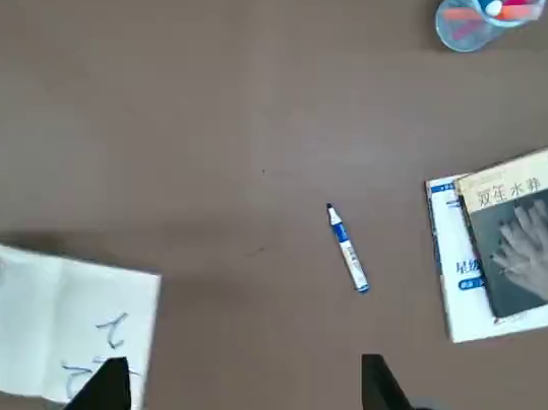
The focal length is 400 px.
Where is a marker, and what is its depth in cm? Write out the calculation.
Pixel: (349, 254)
Endpoints: (328, 204), (364, 291)
Size in pixels = sqrt((364 - 328)^2 + (291 - 204)^2) = 94 px
Real size ≈ 13.6 cm
Depth = focal length * real size / size in pixels = 400 * 13.6 / 94 = 57.9 cm
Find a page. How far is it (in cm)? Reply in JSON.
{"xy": [1, 324], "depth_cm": 57.0}
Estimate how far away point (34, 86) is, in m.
0.555
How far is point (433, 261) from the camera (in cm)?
56.9
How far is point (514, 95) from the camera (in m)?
0.552
